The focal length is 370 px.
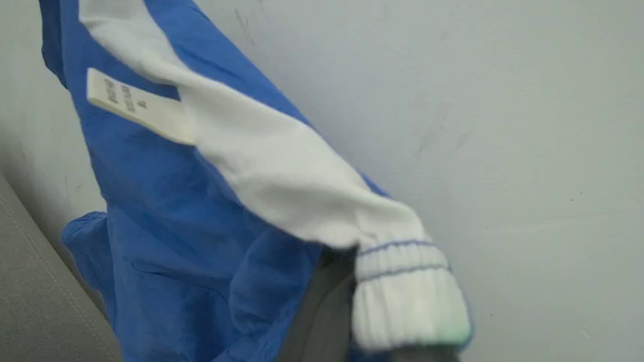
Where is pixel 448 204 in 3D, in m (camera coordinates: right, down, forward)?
(0.069, 0.013, 0.194)

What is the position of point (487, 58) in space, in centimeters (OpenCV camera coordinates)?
(7.8, -5.8, 16.2)

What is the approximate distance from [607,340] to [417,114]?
0.485ft

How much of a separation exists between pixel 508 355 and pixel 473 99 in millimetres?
145

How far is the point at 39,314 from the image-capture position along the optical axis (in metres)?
0.409

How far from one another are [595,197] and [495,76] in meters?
0.072

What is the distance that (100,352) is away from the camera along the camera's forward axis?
0.418 metres

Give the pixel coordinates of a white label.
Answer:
[137,105]

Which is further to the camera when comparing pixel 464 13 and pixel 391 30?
pixel 391 30

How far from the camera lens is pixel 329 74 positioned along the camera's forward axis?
21.4 cm

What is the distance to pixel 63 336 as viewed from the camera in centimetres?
40.5

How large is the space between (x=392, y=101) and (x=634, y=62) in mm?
111

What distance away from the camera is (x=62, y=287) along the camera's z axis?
0.463 metres

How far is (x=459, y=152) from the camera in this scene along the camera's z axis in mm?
182

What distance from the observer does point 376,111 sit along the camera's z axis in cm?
20.3

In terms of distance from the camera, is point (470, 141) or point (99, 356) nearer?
point (470, 141)

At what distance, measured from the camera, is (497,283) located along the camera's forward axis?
18.9 centimetres
